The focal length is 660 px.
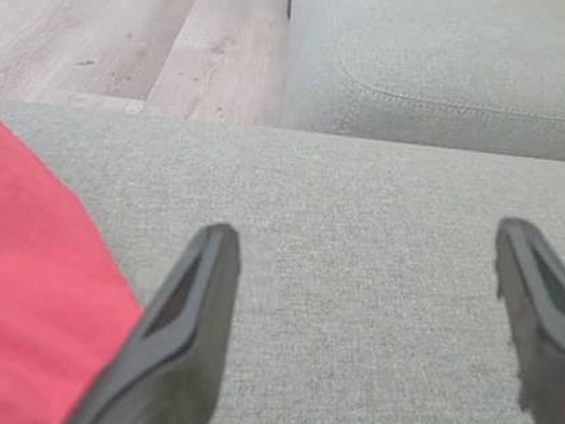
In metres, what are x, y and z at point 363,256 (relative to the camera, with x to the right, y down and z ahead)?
(0.040, 0.022, 0.324)

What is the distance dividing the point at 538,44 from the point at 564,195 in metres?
0.40

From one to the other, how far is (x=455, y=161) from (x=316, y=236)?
0.16 metres

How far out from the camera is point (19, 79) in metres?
1.31

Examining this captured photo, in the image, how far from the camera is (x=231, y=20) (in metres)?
1.75

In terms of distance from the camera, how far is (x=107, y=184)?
0.36 metres

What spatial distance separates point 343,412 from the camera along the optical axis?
0.807 feet

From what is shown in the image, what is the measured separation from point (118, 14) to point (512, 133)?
1292 millimetres

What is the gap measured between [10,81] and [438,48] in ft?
2.96

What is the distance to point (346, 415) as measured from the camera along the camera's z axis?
24.5 cm

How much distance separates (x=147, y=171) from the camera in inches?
14.94

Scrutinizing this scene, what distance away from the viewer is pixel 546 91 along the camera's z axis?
0.67 m

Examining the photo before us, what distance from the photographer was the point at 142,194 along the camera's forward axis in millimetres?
354

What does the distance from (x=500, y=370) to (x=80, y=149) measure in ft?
0.86

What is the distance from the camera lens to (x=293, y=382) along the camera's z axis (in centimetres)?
25.5

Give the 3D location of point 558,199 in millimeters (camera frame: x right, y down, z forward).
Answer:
(176, -7, 405)

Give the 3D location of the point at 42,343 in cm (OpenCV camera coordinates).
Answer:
(-7.9, 4.4, 23.4)
